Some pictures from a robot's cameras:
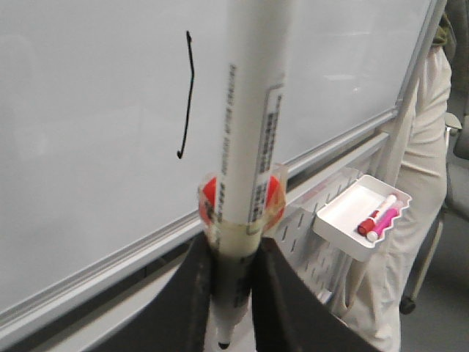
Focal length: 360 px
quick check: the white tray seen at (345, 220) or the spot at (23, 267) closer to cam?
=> The spot at (23, 267).
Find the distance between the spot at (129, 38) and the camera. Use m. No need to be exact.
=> 0.16m.
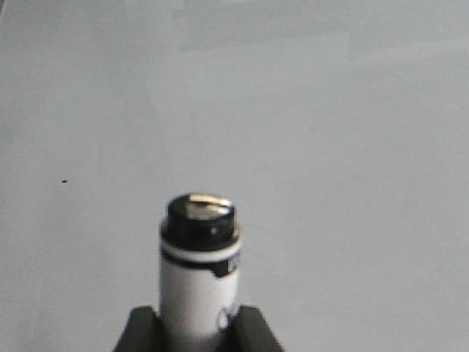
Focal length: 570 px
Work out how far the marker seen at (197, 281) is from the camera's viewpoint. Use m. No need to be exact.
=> 0.09m.
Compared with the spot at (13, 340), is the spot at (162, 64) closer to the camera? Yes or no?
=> No.
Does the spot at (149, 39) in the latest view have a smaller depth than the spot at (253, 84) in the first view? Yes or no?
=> No.
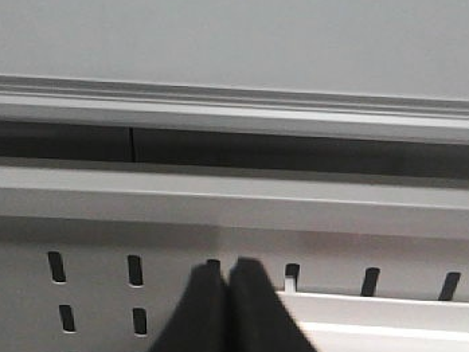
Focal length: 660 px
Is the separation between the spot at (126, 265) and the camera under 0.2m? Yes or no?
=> No.
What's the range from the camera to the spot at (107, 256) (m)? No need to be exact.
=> 0.36m.
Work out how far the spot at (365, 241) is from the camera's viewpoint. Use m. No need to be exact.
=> 0.33m.
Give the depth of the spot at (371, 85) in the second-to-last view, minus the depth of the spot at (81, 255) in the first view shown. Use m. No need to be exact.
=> 0.10m.
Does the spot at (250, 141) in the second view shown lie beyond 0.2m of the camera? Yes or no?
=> Yes.
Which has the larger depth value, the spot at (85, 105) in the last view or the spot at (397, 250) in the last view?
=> The spot at (397, 250) in the last view.
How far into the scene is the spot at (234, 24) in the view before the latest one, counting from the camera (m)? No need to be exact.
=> 0.34m.
